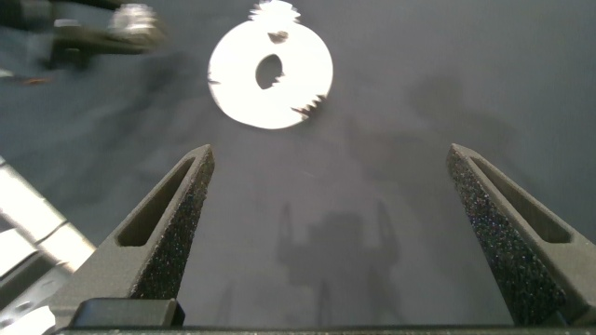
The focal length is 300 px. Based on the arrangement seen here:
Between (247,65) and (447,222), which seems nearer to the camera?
(447,222)

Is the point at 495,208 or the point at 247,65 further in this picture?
the point at 247,65

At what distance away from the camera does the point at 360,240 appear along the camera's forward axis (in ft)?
1.088

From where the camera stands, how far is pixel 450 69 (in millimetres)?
344

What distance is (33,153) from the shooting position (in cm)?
40.4

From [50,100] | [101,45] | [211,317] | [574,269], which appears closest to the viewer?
[574,269]

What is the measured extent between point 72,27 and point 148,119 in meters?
0.134

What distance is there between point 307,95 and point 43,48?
0.248 meters

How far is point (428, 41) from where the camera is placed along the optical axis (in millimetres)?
352

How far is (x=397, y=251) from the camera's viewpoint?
32.5 centimetres

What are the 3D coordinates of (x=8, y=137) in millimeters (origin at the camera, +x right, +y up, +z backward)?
(-402, 42, -412)

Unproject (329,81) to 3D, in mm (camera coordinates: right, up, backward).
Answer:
(31, 102, -356)

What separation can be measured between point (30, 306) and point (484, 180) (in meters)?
0.559

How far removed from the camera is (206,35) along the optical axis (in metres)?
0.392

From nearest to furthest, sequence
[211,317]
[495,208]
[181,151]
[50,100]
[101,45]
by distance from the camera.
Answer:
[495,208], [101,45], [211,317], [181,151], [50,100]

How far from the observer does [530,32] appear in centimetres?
33.8

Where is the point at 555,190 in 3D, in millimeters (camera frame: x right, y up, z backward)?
(264, -24, -313)

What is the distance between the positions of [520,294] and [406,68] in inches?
12.37

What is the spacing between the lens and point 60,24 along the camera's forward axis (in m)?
0.262

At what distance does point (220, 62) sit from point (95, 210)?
24.4 centimetres

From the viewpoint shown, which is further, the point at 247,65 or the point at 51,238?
the point at 51,238

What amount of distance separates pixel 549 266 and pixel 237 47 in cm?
37.2

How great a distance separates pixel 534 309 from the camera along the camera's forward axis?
7.6cm
